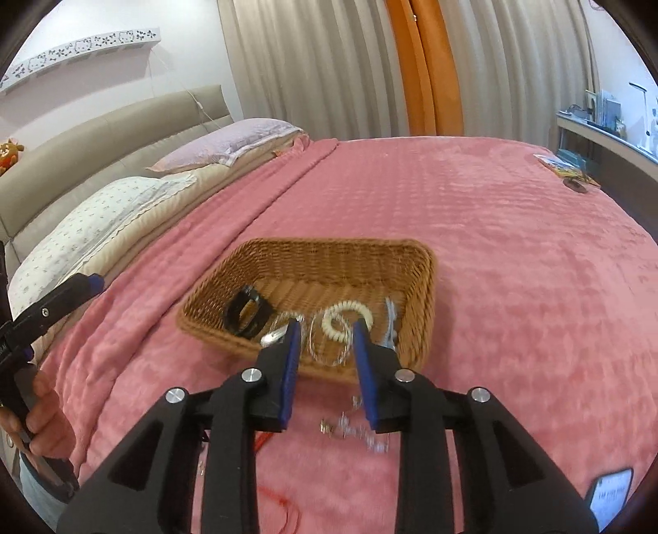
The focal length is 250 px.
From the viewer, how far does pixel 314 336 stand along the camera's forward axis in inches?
10.50

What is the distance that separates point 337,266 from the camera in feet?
1.113

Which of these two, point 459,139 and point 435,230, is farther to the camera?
point 459,139

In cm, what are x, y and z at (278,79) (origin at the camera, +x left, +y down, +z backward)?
(40.4, -152.5, -162.1)

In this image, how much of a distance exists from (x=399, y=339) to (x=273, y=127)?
1213 mm

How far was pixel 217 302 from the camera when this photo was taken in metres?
0.326

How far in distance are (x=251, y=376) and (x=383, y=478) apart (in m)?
0.166

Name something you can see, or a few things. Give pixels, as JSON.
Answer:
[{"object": "cream coil tie", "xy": [348, 321]}, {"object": "black band", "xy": [247, 314]}]

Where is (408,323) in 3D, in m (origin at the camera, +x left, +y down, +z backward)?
(-0.078, 0.054, -0.235)

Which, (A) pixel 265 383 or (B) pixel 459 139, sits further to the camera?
(B) pixel 459 139

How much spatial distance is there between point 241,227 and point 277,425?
1.787 feet

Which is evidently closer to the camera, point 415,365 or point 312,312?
point 415,365

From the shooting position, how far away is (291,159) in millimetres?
1024

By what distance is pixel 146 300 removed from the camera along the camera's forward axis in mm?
395

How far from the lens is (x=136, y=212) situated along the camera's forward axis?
51.0 centimetres

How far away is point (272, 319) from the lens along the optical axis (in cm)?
29.1

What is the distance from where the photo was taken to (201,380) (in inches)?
10.14

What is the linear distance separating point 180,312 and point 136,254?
37.3 cm
